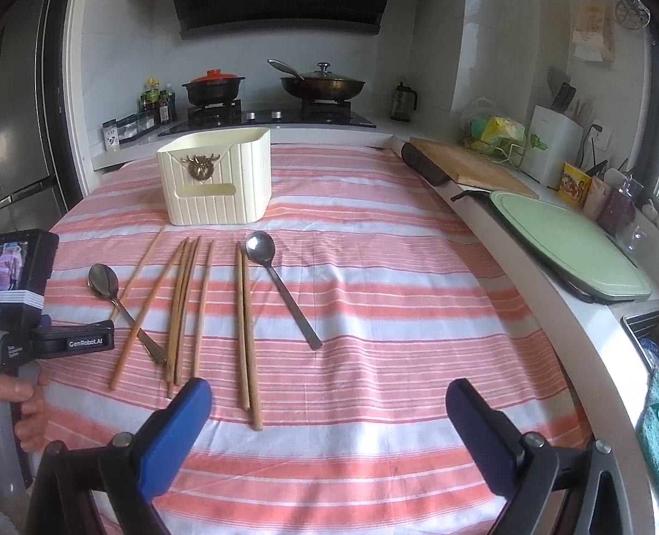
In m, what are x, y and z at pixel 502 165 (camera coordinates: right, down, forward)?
(0.512, -0.316, 0.695)

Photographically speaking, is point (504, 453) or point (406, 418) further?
point (406, 418)

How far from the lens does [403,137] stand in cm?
77.5

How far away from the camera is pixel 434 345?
9.84 inches

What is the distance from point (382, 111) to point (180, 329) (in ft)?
4.41

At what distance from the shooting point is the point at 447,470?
0.501 ft

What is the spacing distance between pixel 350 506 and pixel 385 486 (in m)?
0.03

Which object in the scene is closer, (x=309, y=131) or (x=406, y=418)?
(x=406, y=418)

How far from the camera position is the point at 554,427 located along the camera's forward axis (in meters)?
0.17

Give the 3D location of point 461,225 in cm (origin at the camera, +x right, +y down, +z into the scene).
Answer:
(22.3, -7.4, 44.2)

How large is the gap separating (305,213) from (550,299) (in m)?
0.36

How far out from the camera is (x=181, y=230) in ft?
1.26

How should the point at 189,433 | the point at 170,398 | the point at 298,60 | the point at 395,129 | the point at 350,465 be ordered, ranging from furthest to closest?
the point at 298,60
the point at 395,129
the point at 170,398
the point at 350,465
the point at 189,433

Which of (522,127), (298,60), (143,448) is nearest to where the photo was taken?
(143,448)

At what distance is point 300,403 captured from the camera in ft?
0.65

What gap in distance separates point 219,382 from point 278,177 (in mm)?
453

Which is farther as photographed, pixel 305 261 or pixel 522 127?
pixel 522 127

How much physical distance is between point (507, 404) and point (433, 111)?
106.1 centimetres

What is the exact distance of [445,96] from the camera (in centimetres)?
82.6

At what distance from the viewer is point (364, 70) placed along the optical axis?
1.09 meters

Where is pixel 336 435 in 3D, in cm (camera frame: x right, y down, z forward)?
(0.5, 11.8, 17.4)

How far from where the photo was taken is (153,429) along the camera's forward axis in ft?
0.21

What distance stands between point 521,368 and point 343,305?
0.645 ft
